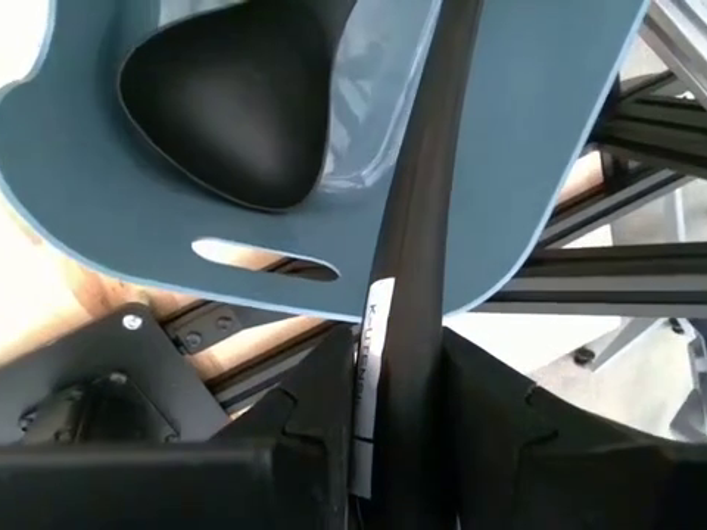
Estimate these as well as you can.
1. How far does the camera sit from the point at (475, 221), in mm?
217 mm.
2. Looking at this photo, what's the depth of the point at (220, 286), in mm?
172 mm.
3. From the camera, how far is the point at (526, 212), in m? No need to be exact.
0.20 m.
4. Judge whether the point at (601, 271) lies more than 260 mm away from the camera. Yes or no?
No.
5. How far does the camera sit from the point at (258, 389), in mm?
303 mm.
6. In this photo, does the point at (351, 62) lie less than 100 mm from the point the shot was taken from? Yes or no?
No.
